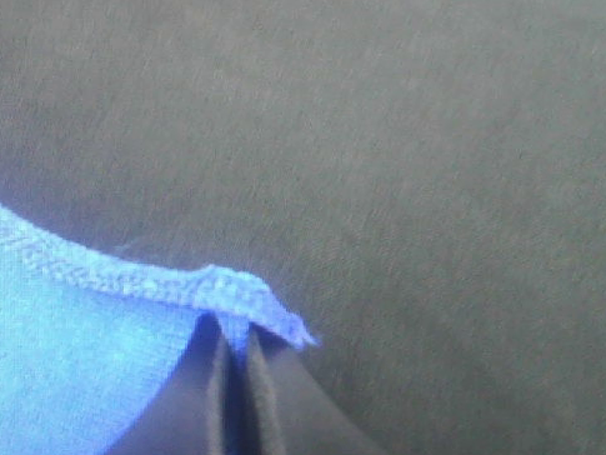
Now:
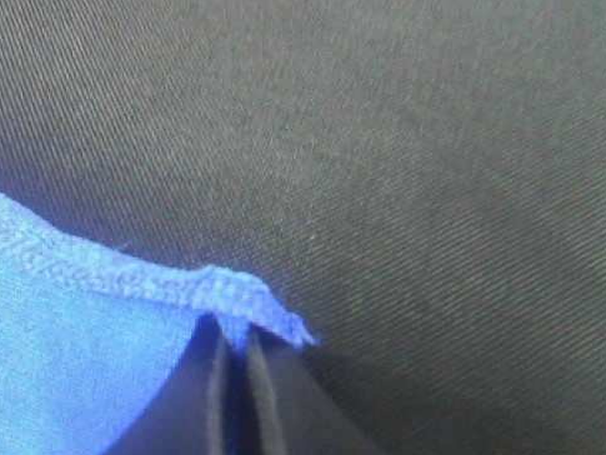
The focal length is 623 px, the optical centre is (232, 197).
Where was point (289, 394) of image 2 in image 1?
on the gripper
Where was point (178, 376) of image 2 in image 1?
on the gripper
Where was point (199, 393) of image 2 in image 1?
on the gripper
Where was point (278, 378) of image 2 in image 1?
on the gripper
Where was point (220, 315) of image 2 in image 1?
moved
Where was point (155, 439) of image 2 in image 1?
on the gripper
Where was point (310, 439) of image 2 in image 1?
on the gripper
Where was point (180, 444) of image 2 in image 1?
on the gripper
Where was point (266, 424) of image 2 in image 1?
on the gripper
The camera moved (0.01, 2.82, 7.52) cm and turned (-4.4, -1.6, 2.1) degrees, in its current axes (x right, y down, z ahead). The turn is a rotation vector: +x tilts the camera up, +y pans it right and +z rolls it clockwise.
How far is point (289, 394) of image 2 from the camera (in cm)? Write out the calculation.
Match in image 1: it moves with the camera, so can't triangulate
Depth ≈ 8.7 cm
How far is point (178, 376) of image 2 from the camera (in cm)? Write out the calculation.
Match in image 1: it moves with the camera, so can't triangulate
Depth ≈ 9.1 cm
